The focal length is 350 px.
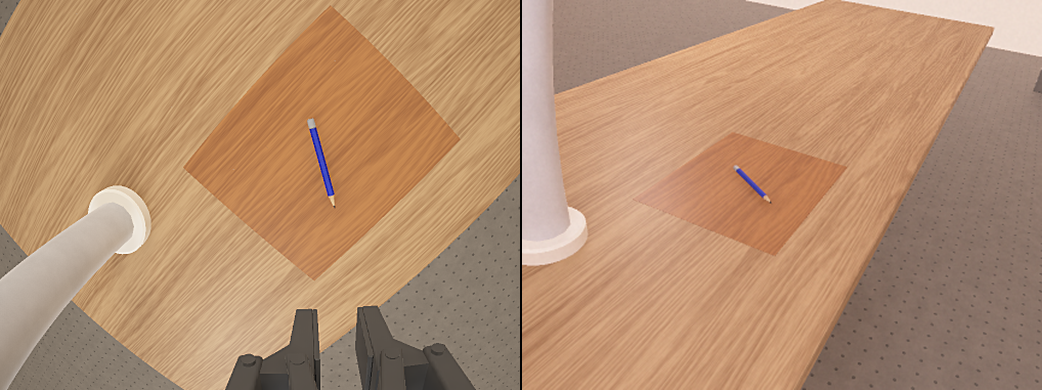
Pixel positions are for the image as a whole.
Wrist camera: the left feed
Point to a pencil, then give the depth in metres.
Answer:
[322,160], 0.391 metres

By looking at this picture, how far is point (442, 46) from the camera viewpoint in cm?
34.0

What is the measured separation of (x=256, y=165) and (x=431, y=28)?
260mm

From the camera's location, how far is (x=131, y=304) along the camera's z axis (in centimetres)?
50.0

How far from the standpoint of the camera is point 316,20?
35.4 cm

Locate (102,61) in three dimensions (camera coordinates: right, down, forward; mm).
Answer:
(-204, -166, 400)

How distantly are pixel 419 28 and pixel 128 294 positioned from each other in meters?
0.527

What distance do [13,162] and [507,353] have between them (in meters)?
1.902

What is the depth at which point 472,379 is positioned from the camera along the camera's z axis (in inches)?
52.16

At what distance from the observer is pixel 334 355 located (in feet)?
4.436

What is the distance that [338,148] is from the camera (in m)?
0.392

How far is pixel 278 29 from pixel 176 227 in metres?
0.272

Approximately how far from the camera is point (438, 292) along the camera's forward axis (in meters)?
1.209

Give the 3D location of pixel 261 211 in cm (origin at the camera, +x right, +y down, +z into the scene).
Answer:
(0.2, 2.0, 42.7)

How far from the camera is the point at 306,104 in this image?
38.3 cm
